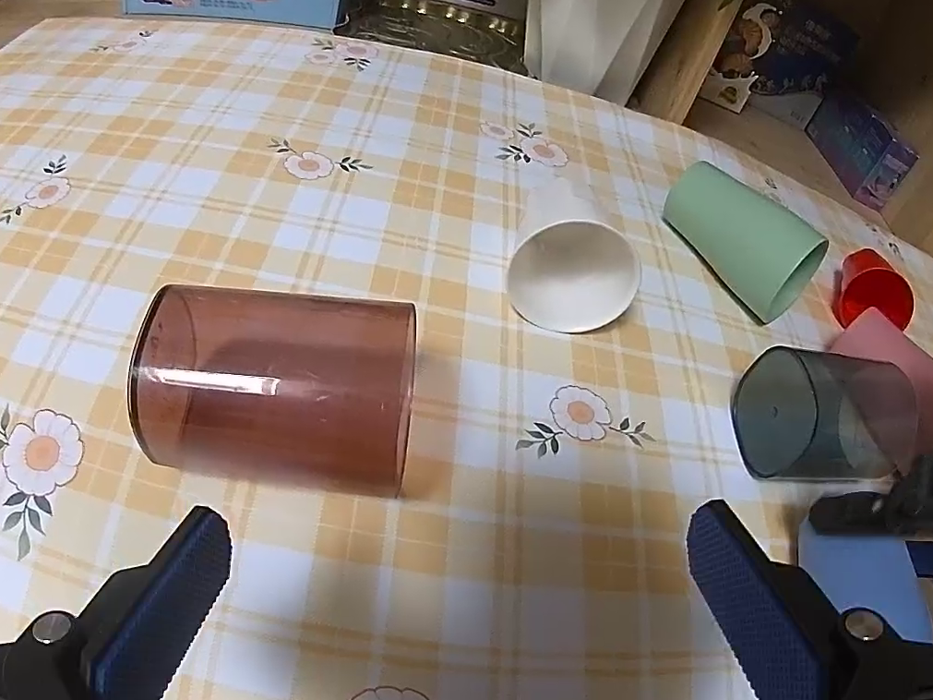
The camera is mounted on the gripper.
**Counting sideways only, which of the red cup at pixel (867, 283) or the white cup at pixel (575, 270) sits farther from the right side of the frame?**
the white cup

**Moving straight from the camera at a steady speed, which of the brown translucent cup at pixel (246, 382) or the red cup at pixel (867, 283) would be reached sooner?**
the brown translucent cup

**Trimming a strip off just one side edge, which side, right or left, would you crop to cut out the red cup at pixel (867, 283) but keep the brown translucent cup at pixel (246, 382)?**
right

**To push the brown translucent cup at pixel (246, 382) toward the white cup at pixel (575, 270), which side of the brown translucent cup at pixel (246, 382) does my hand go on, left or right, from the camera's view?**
left

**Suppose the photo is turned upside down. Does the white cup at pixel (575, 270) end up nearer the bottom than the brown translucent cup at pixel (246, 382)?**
yes

